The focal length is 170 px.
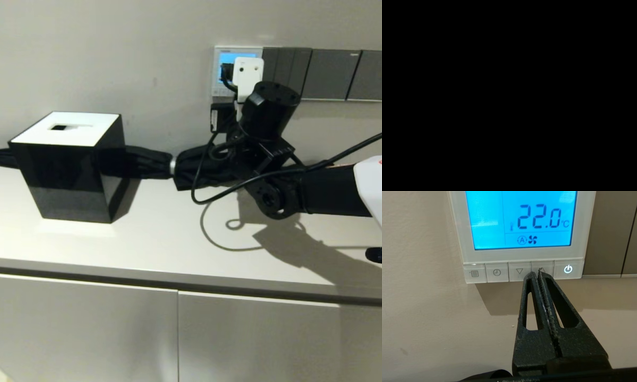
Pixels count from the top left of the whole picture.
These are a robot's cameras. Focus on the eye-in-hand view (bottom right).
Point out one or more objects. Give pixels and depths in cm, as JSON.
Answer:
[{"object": "lit power key", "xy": [567, 269], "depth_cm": 11.6}]

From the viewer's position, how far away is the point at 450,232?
0.123 metres

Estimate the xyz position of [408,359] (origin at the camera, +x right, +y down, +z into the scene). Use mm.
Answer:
(-111, 81, 190)

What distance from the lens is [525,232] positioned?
106mm

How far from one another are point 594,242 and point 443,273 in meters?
0.115

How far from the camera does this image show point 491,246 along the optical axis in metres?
0.110

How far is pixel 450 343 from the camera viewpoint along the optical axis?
17.8 cm

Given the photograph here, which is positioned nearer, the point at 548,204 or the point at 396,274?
the point at 548,204

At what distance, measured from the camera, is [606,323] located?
0.531 feet

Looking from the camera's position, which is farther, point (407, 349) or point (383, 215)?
point (407, 349)

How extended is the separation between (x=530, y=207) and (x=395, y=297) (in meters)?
0.136

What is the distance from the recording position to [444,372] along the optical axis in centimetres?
20.0

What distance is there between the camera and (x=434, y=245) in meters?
0.128

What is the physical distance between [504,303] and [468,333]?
0.051 meters

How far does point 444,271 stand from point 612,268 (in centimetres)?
12.6

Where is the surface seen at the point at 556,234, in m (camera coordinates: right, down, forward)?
(0.029, -0.032, 0.106)

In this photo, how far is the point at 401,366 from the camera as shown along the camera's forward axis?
0.195 m
